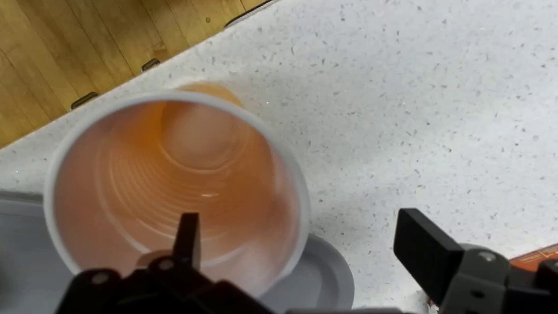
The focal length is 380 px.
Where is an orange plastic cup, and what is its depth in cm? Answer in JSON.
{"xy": [171, 155], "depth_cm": 24.6}
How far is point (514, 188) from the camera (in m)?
0.257
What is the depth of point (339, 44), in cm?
22.1
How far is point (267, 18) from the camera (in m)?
0.216
